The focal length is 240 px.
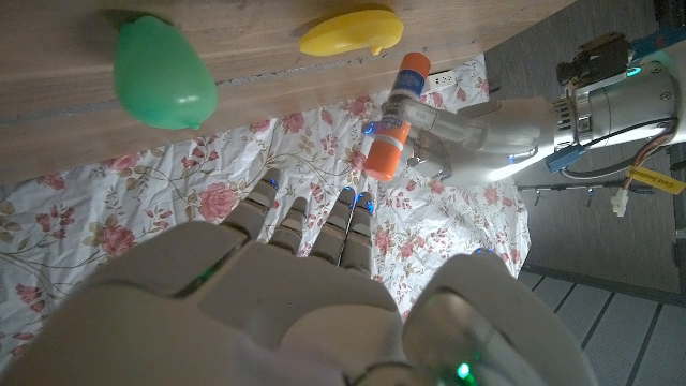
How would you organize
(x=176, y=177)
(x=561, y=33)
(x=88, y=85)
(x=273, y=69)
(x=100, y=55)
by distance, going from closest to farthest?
(x=100, y=55) → (x=88, y=85) → (x=273, y=69) → (x=176, y=177) → (x=561, y=33)

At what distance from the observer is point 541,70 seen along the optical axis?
5.067 feet

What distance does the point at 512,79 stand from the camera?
1.698 m

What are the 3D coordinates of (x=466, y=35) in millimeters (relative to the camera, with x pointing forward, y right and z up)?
(533, 265, 339)

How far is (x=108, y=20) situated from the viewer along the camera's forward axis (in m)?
0.179

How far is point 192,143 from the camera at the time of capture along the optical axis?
0.544m

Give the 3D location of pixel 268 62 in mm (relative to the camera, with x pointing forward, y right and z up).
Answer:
(326, -107, 174)

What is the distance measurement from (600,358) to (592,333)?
0.160 meters

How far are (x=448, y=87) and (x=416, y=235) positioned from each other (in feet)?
1.729

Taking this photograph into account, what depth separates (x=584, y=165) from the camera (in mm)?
1491

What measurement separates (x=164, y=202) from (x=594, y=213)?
2.234 m

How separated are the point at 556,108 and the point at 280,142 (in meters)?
0.556

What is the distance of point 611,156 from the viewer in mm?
1389

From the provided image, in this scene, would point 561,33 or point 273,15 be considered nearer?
point 273,15

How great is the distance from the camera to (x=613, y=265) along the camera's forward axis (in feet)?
5.159

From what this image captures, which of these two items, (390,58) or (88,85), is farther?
(390,58)

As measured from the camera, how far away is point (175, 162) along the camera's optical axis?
0.530m

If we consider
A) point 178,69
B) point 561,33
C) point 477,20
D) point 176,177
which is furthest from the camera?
point 561,33

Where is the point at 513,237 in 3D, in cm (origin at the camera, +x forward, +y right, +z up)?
(103.9, 72.1, -14.4)

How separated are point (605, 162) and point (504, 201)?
983 mm

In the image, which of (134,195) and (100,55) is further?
(134,195)

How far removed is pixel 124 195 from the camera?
49.3cm

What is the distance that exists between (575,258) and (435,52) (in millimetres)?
1995
